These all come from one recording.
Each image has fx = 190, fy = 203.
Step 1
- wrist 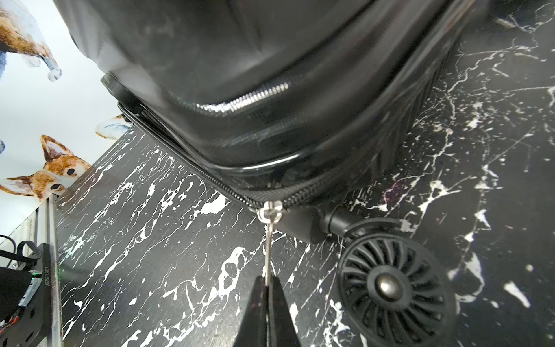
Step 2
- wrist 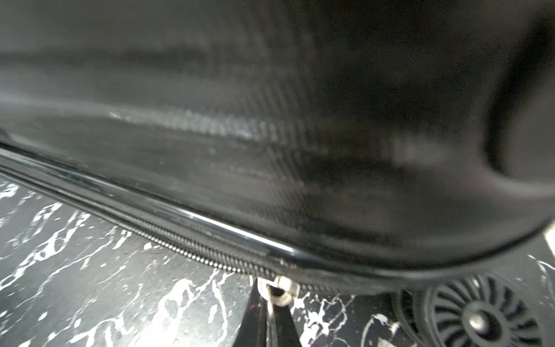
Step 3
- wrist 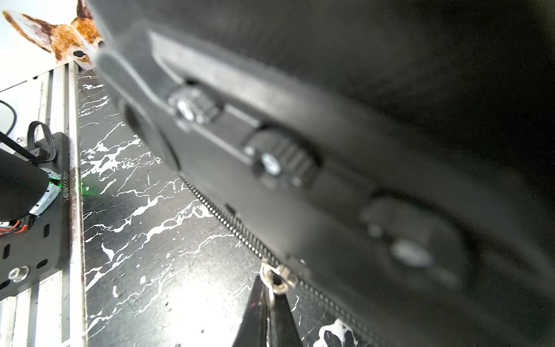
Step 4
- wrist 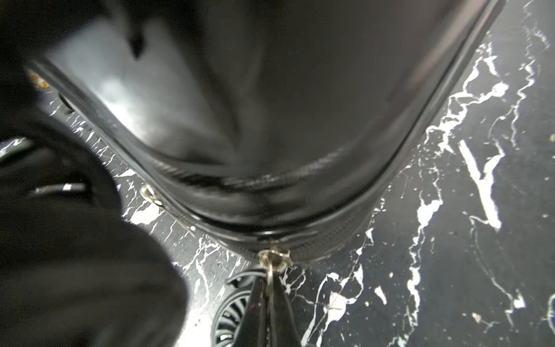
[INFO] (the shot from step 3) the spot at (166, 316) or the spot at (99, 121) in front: spot at (166, 316)
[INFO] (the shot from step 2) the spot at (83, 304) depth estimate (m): 0.169
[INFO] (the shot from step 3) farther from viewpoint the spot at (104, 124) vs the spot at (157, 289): spot at (104, 124)
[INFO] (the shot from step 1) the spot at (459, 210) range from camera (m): 0.139
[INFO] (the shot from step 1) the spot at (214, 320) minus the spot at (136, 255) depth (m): -0.084
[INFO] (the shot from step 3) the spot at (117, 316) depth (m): 0.171
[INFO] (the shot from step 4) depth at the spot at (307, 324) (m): 0.152
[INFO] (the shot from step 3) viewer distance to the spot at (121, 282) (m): 0.184
